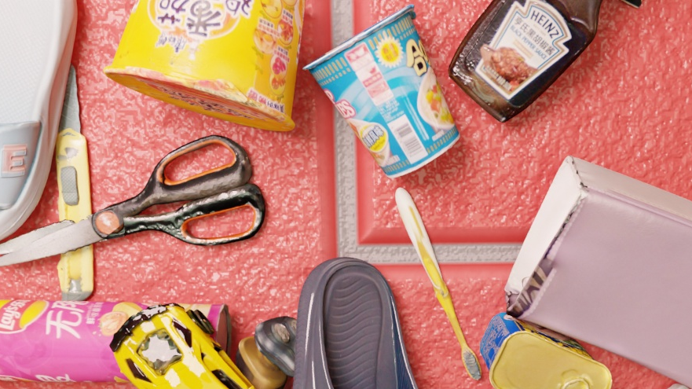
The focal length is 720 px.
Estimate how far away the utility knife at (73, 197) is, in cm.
60.4
